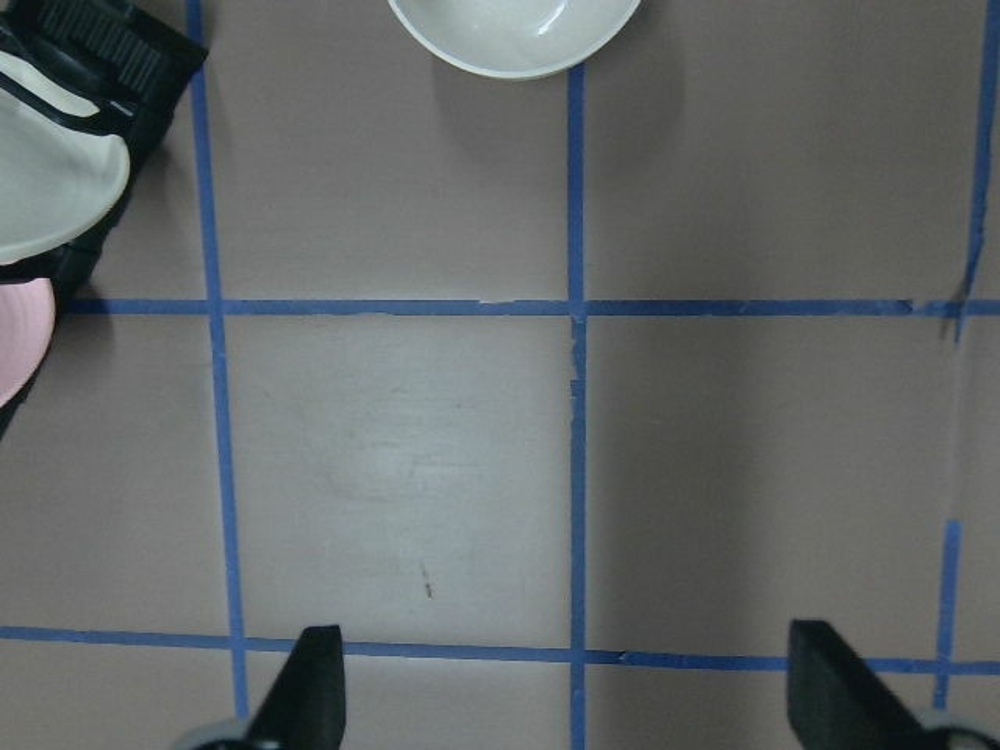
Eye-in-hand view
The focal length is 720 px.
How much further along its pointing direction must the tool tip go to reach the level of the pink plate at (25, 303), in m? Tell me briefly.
To be level with the pink plate at (25, 303), the gripper must still advance 0.297 m.
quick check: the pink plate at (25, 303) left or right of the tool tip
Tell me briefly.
To grasp the pink plate at (25, 303), the jaws have to slide left.
